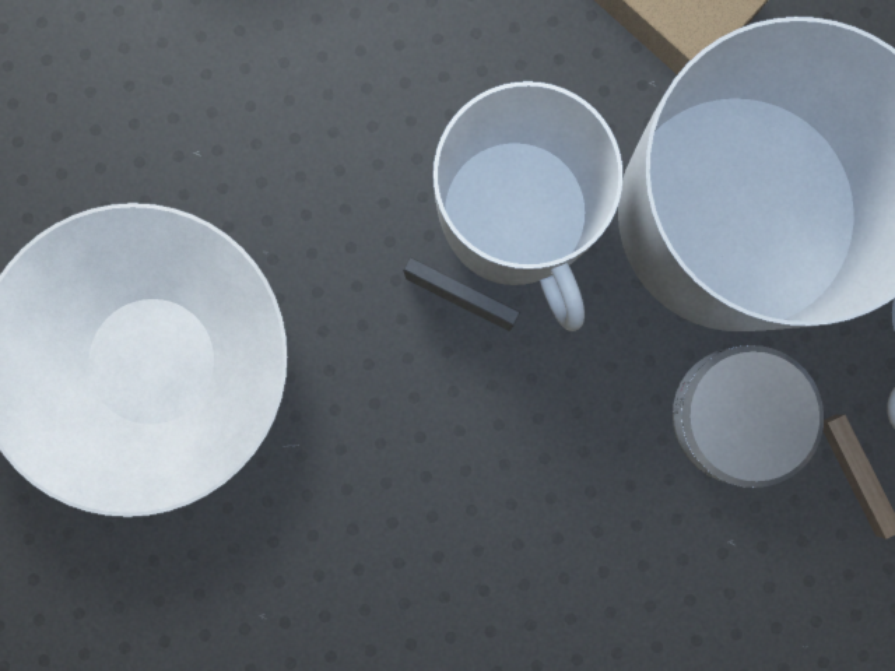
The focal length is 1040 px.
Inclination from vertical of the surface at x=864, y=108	3 deg
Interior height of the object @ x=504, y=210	10.7cm
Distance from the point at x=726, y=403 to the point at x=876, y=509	11.7cm
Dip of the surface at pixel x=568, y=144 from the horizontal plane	87 deg
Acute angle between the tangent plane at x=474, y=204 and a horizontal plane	0 deg
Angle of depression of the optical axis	86 deg
